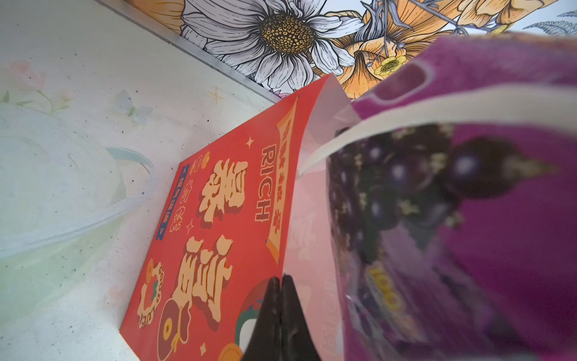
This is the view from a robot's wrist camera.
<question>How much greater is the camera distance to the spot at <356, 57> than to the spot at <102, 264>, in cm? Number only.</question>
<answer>20.4</answer>
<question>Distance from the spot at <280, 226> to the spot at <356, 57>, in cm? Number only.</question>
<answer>45.5</answer>
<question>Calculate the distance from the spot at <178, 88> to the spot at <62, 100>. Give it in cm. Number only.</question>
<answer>14.2</answer>
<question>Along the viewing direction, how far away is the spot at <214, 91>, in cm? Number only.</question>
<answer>38.9</answer>
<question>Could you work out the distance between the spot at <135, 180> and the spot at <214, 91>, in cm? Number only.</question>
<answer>20.7</answer>
